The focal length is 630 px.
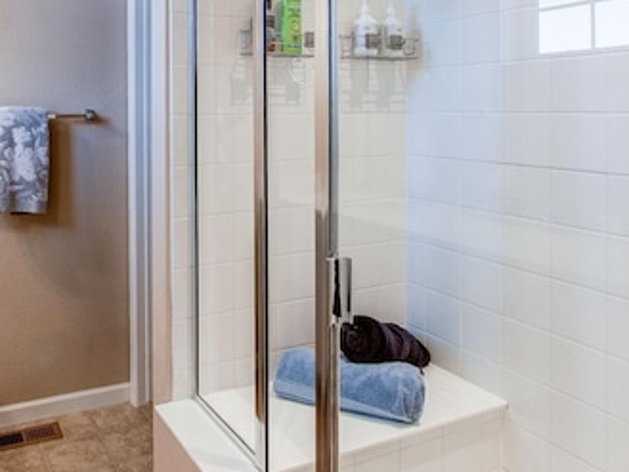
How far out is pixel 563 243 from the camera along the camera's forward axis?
1927 mm

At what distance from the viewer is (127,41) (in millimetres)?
2615

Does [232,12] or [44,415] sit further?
[44,415]

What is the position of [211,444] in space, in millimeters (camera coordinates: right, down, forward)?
(-286, 561, 1735)

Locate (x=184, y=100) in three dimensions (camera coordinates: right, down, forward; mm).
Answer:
(-383, -398, 1798)

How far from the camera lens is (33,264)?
2.56m

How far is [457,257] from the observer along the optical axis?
224 centimetres

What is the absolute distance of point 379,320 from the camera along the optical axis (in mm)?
2285

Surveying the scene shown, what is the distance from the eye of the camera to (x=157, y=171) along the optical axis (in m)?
1.86

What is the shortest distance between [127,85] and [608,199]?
6.17ft

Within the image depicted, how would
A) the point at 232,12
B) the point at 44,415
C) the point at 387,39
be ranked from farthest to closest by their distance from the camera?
the point at 44,415, the point at 387,39, the point at 232,12

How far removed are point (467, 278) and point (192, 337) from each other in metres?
0.94

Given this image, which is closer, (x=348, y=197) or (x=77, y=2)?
(x=348, y=197)

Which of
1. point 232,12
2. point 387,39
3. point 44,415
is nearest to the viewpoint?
point 232,12

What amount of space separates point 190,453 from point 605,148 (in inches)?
53.7

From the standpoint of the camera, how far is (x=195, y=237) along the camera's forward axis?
1.87 m

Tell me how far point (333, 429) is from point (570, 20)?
4.18 feet

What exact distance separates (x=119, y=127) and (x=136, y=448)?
1.34m

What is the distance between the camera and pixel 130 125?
268 centimetres

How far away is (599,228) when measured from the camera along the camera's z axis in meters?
1.83

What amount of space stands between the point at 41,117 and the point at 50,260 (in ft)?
2.04

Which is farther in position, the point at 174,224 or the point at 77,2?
the point at 77,2

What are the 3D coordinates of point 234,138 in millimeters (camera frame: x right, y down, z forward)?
(-238, -285, 1816)
